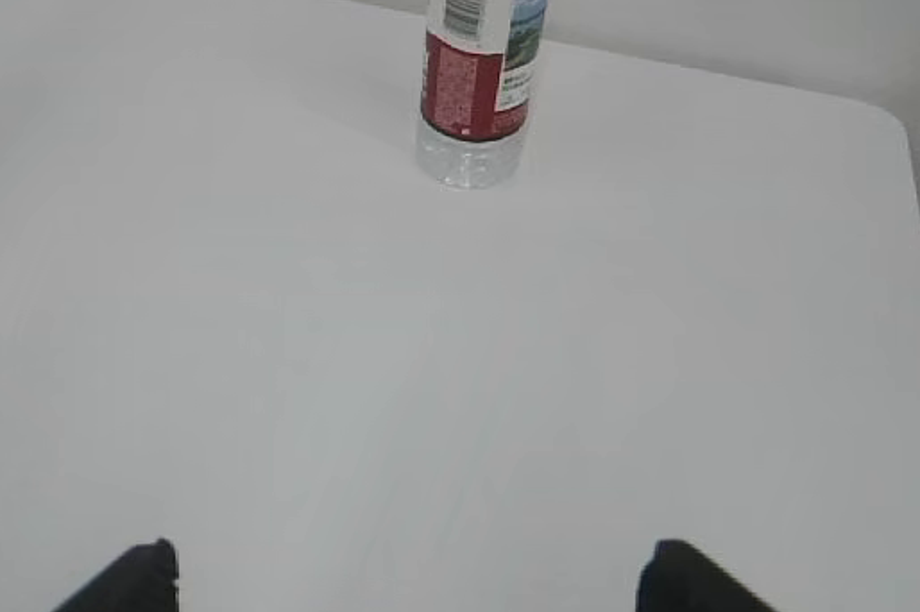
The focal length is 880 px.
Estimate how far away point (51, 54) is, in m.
0.575
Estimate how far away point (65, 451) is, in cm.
39.0
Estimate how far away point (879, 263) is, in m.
0.499
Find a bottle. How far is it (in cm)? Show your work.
Position in the image: (482, 43)
Edge pixels: (425, 82), (530, 91)
Size in the image = √((530 − 425)² + (91 − 82)²) = 105 px
Real size ≈ 5.8 cm
Depth = focal length × real size ÷ size in the image = 880 × 5.8 ÷ 105 = 48.6 cm
